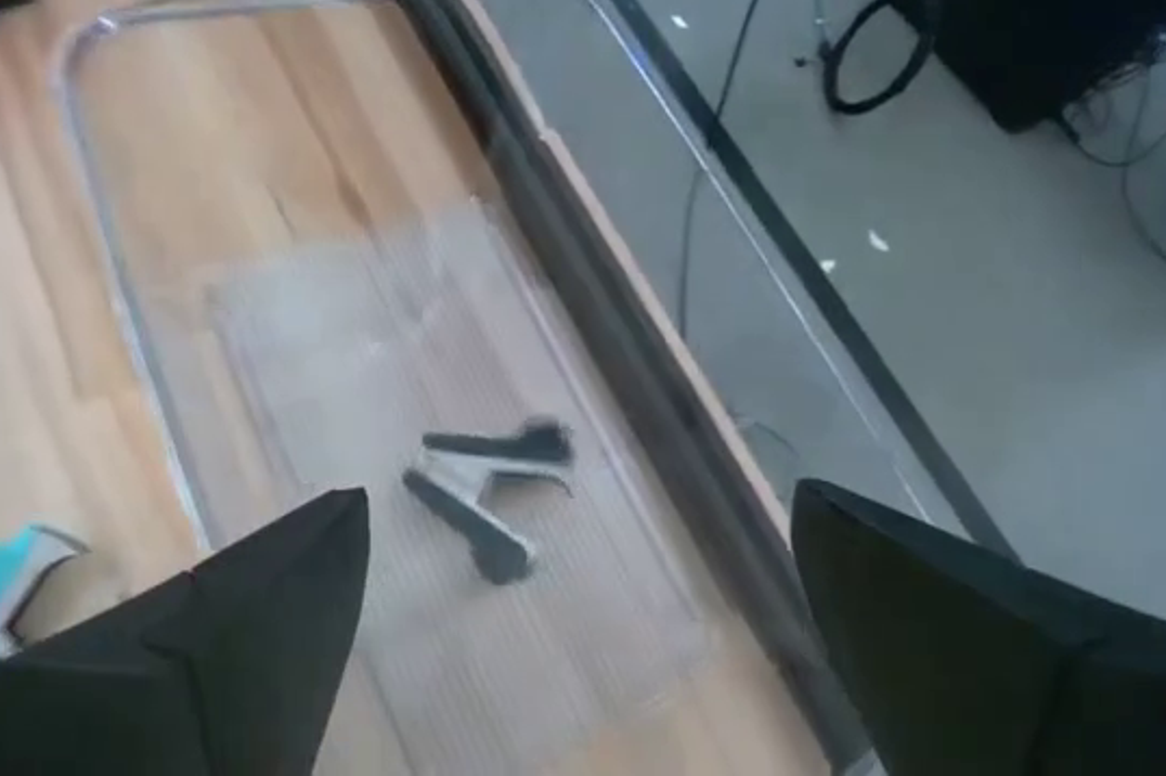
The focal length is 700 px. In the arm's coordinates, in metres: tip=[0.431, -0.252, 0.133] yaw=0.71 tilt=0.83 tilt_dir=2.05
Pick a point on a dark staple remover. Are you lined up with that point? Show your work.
Dark staple remover: pixel (490, 536)
Going straight down, the gripper lands at: (448, 622)
Offset right in the picture ≈ 0.014 m
Offset up in the picture ≈ 0.030 m
Picture right, in the arm's axes = (cos(yaw), sin(yaw)) = (cos(0.71), sin(0.71)) = (0.758, 0.652)
Picture up, in the arm's axes = (-sin(yaw), cos(yaw)) = (-0.652, 0.758)
Move = offset right * picture right + offset up * picture up = 0.014 * (0.758, 0.652) + 0.030 * (-0.652, 0.758) = (-0.009, 0.032) m
Goal = tip + move = (0.431, -0.252) + (-0.009, 0.032) = (0.422, -0.220) m
Distance to move = sqrt((-0.009)^2 + 0.032^2) = 0.033 m
Lined up (within 0.02 m)? 0.033 >= 0.02, so no
